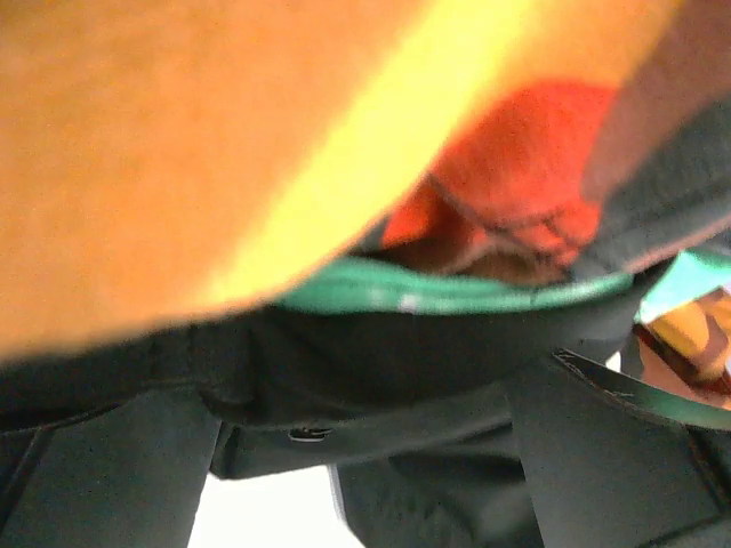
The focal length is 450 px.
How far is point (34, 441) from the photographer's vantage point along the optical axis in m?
0.061

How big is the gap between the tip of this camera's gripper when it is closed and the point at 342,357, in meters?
0.044

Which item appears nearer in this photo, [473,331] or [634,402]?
[634,402]

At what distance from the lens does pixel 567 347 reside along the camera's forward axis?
11.0cm

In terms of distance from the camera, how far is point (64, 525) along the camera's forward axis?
6.9cm

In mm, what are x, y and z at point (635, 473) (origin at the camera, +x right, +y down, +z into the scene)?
(43, 32, 71)

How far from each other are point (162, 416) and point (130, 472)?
0.015 meters

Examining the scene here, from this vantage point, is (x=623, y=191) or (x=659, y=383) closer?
(x=623, y=191)

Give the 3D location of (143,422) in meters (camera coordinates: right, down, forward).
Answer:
(-0.045, 0.029, 0.089)

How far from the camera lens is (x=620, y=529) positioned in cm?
7.8

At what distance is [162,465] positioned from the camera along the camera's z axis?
0.319 feet

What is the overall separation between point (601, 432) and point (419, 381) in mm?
39

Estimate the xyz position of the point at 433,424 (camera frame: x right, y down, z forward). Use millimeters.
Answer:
(19, 44, 135)

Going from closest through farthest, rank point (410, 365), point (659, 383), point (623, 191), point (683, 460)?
point (683, 460), point (623, 191), point (410, 365), point (659, 383)

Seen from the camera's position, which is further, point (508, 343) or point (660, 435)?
point (508, 343)

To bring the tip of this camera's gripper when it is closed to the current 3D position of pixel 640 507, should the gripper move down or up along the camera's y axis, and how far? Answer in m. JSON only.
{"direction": "down", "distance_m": 0.019}

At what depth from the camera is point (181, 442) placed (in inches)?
4.18

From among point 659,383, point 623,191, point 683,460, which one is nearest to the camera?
point 683,460

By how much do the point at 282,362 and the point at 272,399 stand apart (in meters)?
0.010

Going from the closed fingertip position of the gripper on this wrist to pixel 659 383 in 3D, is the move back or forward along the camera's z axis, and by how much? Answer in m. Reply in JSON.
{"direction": "forward", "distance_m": 0.093}

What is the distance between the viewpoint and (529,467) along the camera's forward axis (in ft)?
0.386

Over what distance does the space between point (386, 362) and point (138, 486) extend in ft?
0.186

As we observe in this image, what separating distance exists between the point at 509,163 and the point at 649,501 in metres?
0.060

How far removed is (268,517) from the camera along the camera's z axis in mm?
197

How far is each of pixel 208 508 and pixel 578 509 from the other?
0.152 meters

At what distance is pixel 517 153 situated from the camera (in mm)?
81

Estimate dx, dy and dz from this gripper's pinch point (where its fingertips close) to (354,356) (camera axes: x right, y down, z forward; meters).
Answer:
(-0.002, 0.001, -0.045)
